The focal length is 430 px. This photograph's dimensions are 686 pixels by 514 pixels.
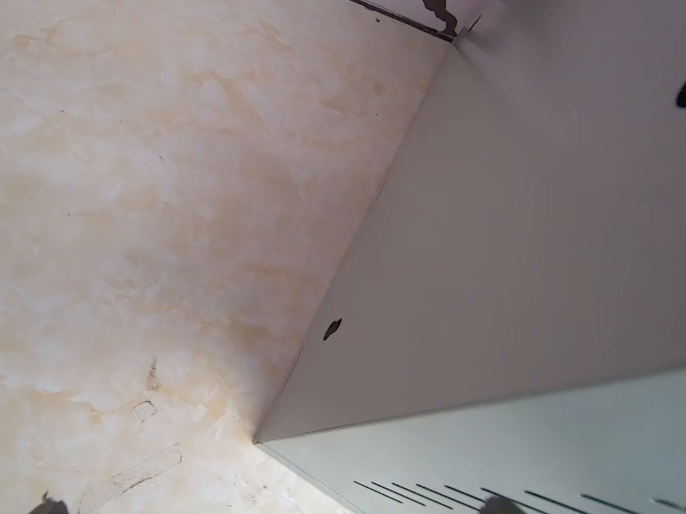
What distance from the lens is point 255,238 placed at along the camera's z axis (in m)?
0.364

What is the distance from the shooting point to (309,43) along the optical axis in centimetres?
48.7

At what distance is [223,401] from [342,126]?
0.288 meters

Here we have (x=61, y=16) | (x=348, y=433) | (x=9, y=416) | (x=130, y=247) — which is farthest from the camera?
(x=61, y=16)

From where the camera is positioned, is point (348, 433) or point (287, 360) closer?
point (348, 433)

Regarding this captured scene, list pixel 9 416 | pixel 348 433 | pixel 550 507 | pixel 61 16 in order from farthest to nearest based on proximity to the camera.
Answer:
1. pixel 61 16
2. pixel 9 416
3. pixel 348 433
4. pixel 550 507

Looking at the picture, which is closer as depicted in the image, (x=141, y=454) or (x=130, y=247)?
(x=141, y=454)

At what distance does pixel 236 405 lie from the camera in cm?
30.2

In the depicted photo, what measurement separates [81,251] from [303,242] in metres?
0.183

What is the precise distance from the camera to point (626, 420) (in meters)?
0.100

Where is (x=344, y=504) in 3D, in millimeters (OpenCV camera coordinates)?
(0, 165, 303)

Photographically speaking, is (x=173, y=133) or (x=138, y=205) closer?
(x=138, y=205)

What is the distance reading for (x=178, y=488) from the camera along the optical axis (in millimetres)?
264

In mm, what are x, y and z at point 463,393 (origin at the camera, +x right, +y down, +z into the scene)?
(34, 37, 130)

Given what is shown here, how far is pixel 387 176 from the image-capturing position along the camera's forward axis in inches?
17.83

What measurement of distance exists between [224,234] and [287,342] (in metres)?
0.099

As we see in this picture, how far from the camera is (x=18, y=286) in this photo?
0.863 ft

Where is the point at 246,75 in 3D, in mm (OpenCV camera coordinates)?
(-98, -169, 430)

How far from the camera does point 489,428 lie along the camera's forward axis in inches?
5.03

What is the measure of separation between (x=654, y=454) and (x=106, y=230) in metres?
0.326

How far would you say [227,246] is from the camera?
0.348 metres

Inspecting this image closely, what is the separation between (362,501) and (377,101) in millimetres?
381

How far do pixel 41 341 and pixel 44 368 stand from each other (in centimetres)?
1.8
